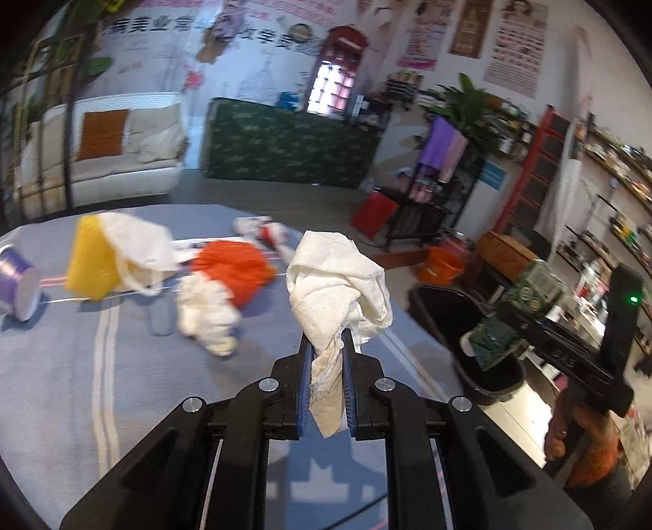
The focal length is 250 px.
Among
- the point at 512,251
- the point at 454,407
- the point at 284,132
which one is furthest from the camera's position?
the point at 284,132

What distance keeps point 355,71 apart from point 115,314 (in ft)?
10.53

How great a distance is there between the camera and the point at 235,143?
185.7 centimetres

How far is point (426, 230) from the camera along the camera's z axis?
2.02m

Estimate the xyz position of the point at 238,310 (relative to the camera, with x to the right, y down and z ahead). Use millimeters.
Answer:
(-99, 40, 264)

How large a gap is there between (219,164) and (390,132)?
6.521 feet

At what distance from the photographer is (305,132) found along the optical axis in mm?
2143

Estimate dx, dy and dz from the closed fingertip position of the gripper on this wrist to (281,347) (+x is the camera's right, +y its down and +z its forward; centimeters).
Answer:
(-4.6, 3.8, 11.2)

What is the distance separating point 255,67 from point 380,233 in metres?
2.06

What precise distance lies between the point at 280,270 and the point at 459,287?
6.559 ft

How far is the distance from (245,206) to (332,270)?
169.3cm

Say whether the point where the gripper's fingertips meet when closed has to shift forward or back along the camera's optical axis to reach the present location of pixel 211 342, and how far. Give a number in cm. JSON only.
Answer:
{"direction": "forward", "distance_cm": 7.6}

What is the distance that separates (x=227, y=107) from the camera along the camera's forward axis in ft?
5.30

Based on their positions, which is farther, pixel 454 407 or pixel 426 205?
pixel 426 205

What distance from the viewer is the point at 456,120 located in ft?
5.58

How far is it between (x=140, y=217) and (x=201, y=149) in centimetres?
212.6

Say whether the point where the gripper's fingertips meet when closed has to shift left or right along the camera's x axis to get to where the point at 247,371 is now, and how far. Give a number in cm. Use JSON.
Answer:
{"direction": "left", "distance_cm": 7.3}

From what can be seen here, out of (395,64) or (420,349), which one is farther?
(395,64)

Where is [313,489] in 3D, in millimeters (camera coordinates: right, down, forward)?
(-10, 151, 129)

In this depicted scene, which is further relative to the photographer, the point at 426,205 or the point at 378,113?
the point at 378,113

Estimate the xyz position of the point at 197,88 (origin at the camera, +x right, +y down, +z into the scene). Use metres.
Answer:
(-1.210, -1.734, 1.615)

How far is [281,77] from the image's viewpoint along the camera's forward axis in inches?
78.03

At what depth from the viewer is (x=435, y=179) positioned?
1.54m

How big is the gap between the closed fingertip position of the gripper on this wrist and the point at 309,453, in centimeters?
10.4

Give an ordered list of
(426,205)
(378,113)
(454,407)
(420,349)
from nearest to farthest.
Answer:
(454,407) → (420,349) → (426,205) → (378,113)

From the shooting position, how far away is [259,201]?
1795 mm

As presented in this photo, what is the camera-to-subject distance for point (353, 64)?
214.6 cm
